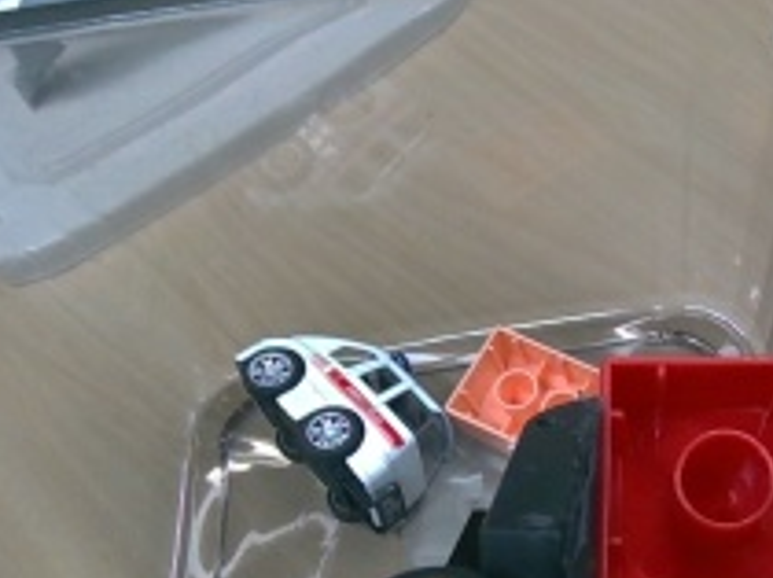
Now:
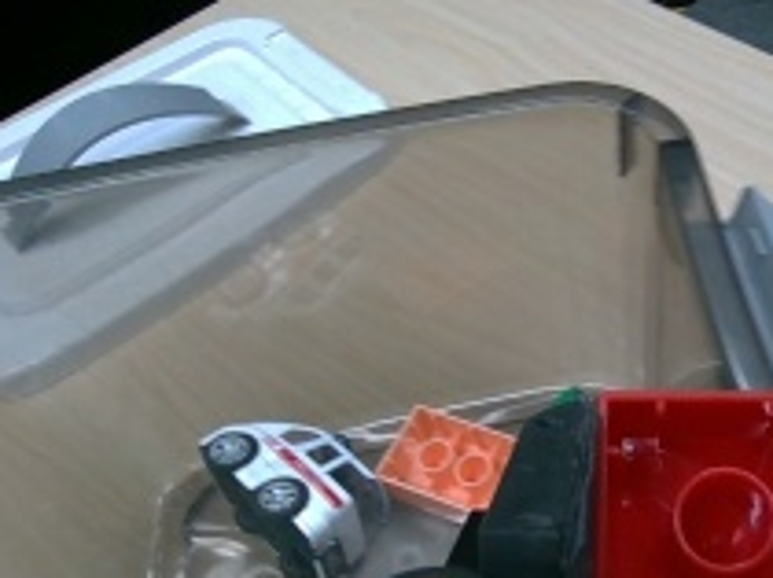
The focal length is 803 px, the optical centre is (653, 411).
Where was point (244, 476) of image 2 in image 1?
[289, 403]
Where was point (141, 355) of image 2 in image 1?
[171, 240]
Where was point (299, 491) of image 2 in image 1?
[353, 425]
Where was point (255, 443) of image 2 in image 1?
[301, 363]
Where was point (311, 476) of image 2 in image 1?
[366, 407]
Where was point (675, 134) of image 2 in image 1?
out of view
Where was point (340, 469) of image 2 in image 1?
[400, 399]
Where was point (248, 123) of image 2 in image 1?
out of view
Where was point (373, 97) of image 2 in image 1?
out of view
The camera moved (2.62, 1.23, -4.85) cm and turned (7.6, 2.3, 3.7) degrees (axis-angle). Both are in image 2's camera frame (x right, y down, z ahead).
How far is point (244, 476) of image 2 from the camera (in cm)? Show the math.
In image 1: (289, 403)
Lens distortion: small
With the camera's turn undone = (289, 403) rotated by (-7.6, -2.3, -3.7) degrees = (249, 536)
Disparity in y = 536 - 476 = 60 px
Pixels from centre = 536 - 411 = 125 px
Depth = (focal length * move down - pixels from centre * move ahead) / disparity = (803 * 1.23 - 125 * (-4.85)) / 60 = (987.69 - (-606.25)) / 60 = 1593.94 / 60 = 26.6 cm
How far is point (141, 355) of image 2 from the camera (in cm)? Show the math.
In image 1: (171, 240)
Lens distortion: small
With the camera's turn undone = (171, 240) rotated by (-7.6, -2.3, -3.7) degrees = (128, 378)
Disparity in y = 378 - 355 = 23 px
Pixels from centre = 378 - 411 = -33 px
Depth = (focal length * move down - pixels from centre * move ahead) / disparity = (803 * 1.23 - (-33) * (-4.85)) / 23 = (987.69 - 160.05) / 23 = 827.64 / 23 = 36.0 cm
